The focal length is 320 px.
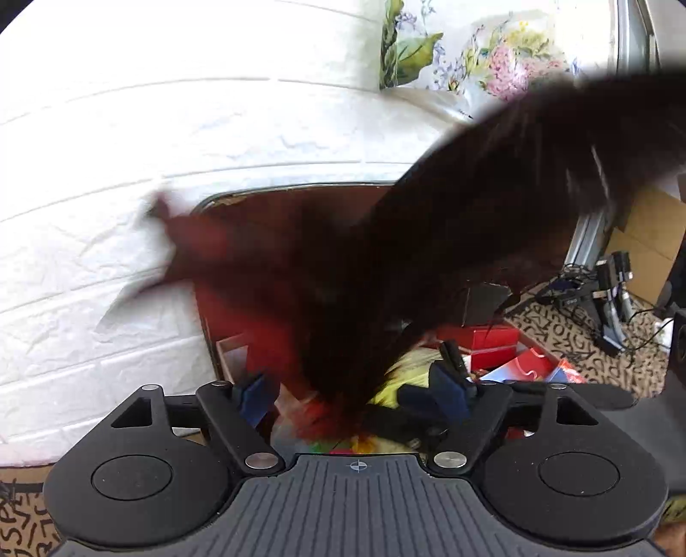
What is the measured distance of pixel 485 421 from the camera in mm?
75

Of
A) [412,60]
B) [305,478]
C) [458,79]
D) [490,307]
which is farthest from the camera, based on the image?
[490,307]

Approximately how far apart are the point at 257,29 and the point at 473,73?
0.808 ft

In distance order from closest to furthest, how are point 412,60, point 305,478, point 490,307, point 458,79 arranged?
point 305,478 < point 412,60 < point 458,79 < point 490,307

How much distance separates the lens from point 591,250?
99.7 cm

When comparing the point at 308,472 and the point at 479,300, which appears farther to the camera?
the point at 479,300

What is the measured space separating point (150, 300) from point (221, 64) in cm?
20.7

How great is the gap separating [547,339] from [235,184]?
1.816ft

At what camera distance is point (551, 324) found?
0.549 m

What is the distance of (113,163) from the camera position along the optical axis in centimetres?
17.3

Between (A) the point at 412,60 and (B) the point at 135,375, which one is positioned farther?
(B) the point at 135,375

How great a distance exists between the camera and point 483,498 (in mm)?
46

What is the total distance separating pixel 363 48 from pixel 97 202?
267 mm

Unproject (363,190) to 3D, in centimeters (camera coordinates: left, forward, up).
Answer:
(-0.7, 30.4, 9.8)

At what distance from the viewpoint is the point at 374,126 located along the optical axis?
292mm

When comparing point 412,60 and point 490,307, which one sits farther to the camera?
point 490,307

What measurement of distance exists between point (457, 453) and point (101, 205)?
268 mm

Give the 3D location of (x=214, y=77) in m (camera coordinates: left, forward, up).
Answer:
(0.108, 0.187, 0.163)

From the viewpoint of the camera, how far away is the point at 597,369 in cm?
45.3

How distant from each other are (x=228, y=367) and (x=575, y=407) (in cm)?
28.1

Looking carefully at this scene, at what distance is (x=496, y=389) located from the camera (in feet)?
0.313

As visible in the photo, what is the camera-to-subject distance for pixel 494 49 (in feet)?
0.863

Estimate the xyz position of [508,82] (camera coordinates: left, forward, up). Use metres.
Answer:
(-0.190, 0.306, 0.261)
